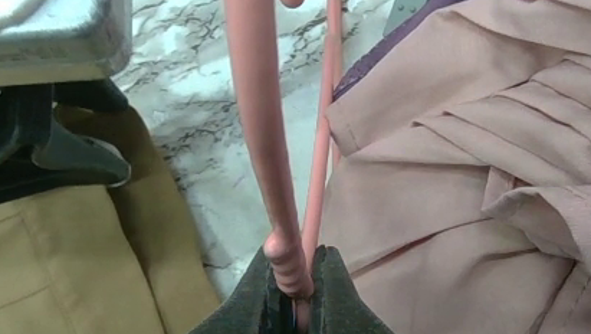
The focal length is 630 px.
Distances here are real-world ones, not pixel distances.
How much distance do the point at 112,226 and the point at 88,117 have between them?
5.4 cm

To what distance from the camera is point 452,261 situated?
0.539 ft

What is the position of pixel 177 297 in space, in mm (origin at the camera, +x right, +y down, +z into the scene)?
(-55, 61, 294)

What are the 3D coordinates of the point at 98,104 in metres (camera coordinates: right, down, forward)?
(-0.091, -0.029, 0.294)

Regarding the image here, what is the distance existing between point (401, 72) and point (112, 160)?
14.6 centimetres

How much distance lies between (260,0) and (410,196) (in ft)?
0.368

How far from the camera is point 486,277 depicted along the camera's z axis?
16.1cm

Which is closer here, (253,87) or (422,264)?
(253,87)

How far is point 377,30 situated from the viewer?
30.4 centimetres

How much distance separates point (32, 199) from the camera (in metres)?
0.299

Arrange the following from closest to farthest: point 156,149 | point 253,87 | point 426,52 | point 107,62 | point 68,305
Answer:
1. point 253,87
2. point 107,62
3. point 426,52
4. point 68,305
5. point 156,149

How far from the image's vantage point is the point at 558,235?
14.0 cm

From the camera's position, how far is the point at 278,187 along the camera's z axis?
0.088 meters

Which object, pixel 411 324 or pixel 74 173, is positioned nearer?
pixel 411 324

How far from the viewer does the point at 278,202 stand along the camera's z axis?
91 mm

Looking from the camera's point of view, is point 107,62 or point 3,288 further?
point 3,288

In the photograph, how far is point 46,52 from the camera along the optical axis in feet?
0.472

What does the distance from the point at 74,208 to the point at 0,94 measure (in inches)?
4.31

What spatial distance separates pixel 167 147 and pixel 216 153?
31 mm

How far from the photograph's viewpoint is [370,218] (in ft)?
0.583

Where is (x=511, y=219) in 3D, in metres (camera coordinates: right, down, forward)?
(0.052, 0.013, 0.148)

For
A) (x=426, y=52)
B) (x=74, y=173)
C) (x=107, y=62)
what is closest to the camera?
(x=107, y=62)

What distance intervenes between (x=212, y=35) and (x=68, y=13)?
0.215m
